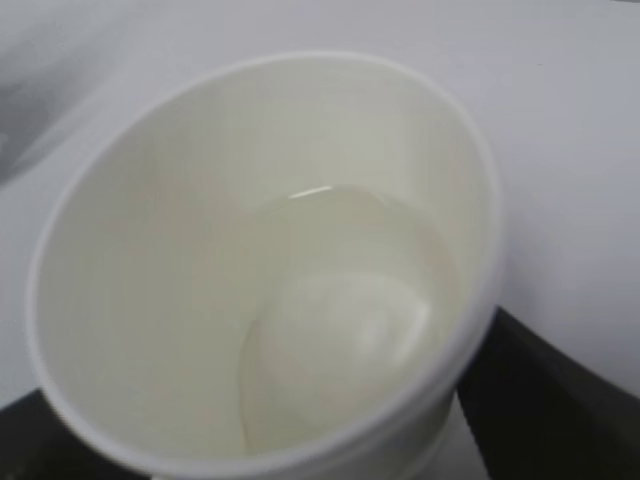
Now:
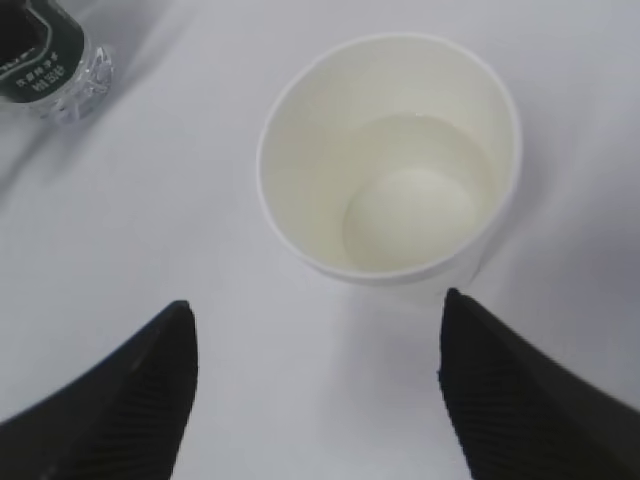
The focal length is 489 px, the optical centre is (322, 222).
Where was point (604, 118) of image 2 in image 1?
[589, 219]
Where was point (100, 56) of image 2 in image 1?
out of view
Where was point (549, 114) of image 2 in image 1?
[516, 213]
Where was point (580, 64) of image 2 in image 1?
[549, 156]
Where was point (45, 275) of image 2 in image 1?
out of view
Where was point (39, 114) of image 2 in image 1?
out of view
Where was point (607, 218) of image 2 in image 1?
[614, 358]
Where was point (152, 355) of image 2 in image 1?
on the gripper
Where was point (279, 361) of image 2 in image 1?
out of view
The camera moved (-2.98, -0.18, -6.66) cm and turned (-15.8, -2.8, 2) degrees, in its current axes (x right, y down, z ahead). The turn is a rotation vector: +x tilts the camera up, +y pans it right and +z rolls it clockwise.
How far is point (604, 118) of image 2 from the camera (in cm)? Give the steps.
In image 1: (589, 219)
Lens distortion: small
With the camera's turn undone = (589, 219) rotated by (15.8, 2.8, -2) degrees = (631, 67)
Disparity in y = 67 − 118 = -51 px
Pixels from centre = 67 − 222 = -155 px
Depth = (focal length × move down − pixels from centre × move ahead) / disparity = (489 × (-0.18) − (-155) × (-6.66)) / (-51) = (-88.02 − 1032.3) / (-51) = -1120.32 / (-51) = 22.0 cm
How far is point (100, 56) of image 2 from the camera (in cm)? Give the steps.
In image 1: out of view, so can't triangulate
Depth ≈ 29.0 cm
